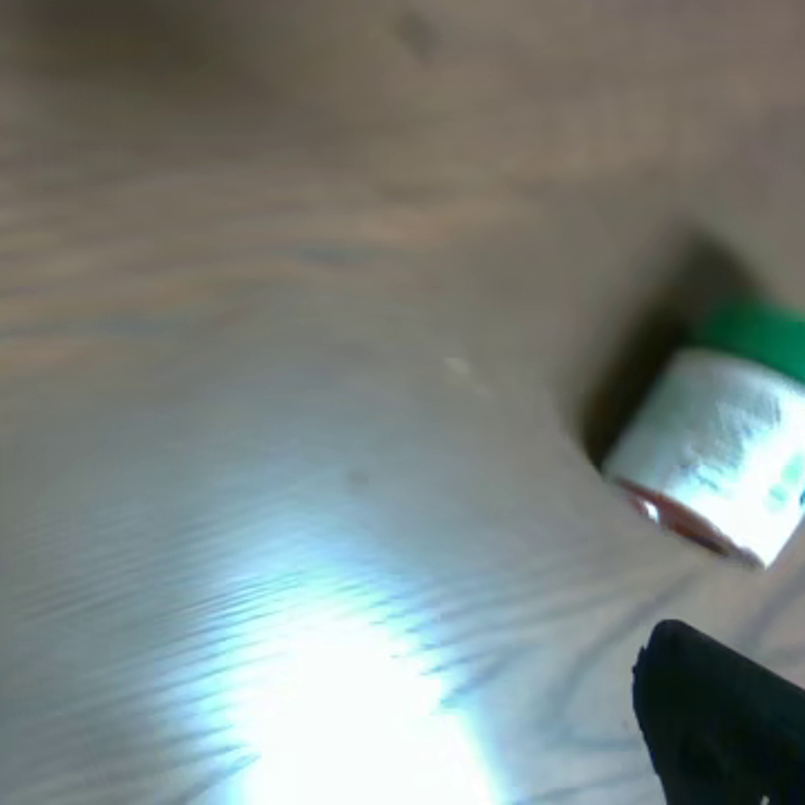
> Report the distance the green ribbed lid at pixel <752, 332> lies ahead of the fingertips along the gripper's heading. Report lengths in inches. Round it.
About 7 inches, forward only.
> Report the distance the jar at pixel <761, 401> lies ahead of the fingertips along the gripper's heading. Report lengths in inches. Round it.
About 6 inches, forward only.
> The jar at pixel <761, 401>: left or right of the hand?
From what I can see, right.
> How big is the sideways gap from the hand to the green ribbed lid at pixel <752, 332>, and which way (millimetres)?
161 millimetres to the right, approximately.
